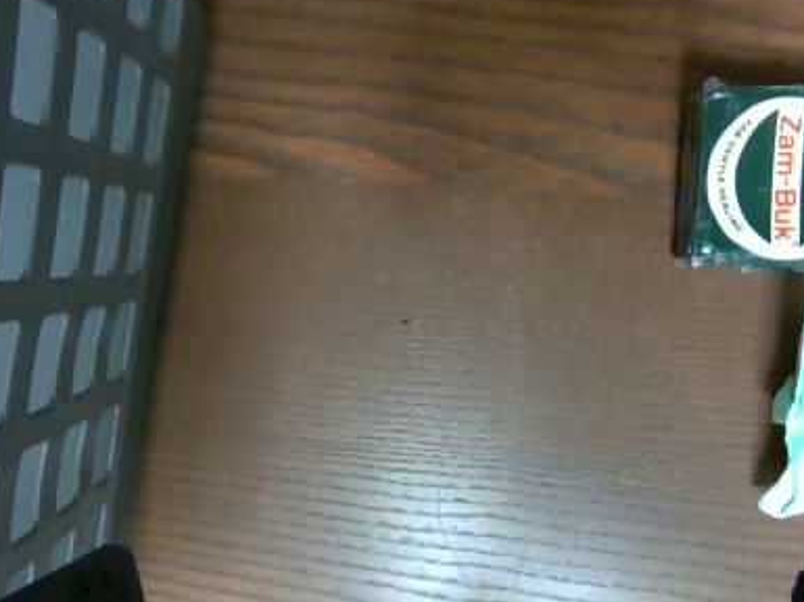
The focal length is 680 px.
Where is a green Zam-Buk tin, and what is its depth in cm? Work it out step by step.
Pixel: (779, 153)
Opposite edges: (774, 269), (784, 87)
Apparent size = √((784 − 774)² + (269 − 87)²) = 182 px
Physical size ≈ 6.2 cm
Depth = focal length × physical size ÷ apparent size = 680 × 6.2 ÷ 182 = 23.2 cm
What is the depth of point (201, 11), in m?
0.26
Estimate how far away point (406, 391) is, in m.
0.27
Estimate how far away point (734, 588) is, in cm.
27.5
